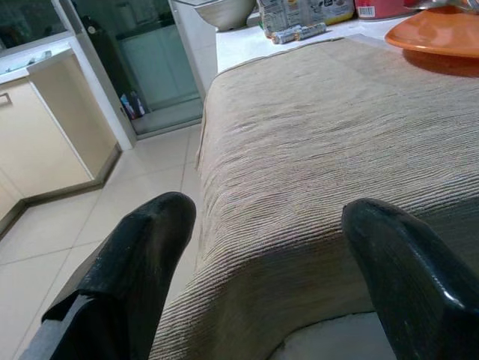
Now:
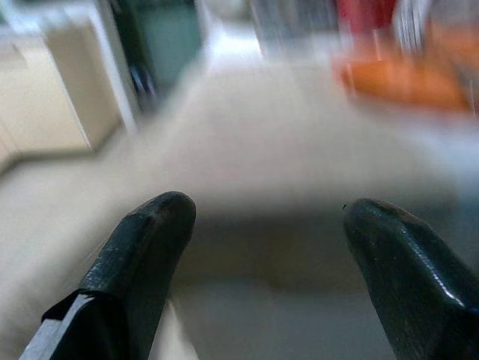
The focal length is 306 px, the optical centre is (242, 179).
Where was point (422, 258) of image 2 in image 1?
on the gripper
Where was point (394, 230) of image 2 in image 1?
on the gripper
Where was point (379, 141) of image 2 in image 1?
out of view
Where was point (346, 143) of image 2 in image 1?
[458, 113]
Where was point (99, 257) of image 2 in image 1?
on the gripper
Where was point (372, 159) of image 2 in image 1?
out of view
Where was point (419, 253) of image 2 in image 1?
on the gripper
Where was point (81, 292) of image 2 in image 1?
on the gripper
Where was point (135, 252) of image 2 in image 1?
on the gripper
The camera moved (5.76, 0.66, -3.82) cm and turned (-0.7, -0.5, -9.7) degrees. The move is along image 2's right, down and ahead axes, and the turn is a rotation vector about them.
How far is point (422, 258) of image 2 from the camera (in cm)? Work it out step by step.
Same point in image 1: it moves with the camera, so can't triangulate
Estimated depth ≈ 6.4 cm
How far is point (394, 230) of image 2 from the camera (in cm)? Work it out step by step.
Same point in image 1: it moves with the camera, so can't triangulate
Estimated depth ≈ 7.3 cm
